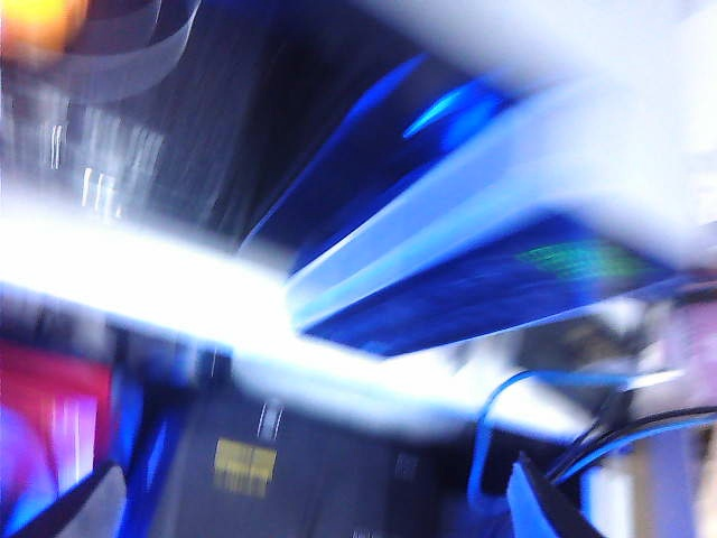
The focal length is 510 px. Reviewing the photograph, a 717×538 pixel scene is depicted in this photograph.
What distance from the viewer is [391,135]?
0.199m

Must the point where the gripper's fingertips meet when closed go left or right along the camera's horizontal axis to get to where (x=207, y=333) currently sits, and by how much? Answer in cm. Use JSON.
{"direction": "left", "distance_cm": 9.2}

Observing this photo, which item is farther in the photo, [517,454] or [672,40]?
[517,454]

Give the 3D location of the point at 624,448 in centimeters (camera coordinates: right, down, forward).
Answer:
(24.7, 17.3, 48.7)

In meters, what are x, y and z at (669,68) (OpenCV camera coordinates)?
(0.100, -0.065, 0.168)

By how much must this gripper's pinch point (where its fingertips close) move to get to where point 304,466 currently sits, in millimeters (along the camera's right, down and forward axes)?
(-58, 184, 471)

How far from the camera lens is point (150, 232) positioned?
0.991ft

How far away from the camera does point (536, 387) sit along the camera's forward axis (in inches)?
17.47

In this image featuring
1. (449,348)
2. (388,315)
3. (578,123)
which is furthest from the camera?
(449,348)

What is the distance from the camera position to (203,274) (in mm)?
319

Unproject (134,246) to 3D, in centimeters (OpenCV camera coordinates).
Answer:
(-13.5, -1.2, 30.1)

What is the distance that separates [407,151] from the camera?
201 millimetres

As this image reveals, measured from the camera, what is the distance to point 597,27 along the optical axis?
0.150m

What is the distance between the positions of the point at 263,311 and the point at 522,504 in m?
0.264

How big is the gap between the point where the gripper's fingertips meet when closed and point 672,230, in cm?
13.1

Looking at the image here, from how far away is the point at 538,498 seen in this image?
0.085 m

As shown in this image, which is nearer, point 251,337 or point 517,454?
point 251,337

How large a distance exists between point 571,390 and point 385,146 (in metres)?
0.334

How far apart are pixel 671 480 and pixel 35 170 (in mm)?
528

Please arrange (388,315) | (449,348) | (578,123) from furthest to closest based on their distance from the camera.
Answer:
1. (449,348)
2. (388,315)
3. (578,123)

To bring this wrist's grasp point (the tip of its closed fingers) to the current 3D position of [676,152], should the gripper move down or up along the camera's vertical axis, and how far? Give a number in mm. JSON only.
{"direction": "up", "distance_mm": 73}

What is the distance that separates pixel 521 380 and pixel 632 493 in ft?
0.526

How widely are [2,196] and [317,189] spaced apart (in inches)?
6.78

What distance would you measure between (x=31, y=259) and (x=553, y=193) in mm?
273

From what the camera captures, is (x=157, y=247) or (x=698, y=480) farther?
(x=698, y=480)

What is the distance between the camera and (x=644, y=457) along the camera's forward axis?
470 millimetres

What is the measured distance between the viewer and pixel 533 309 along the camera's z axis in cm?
22.2
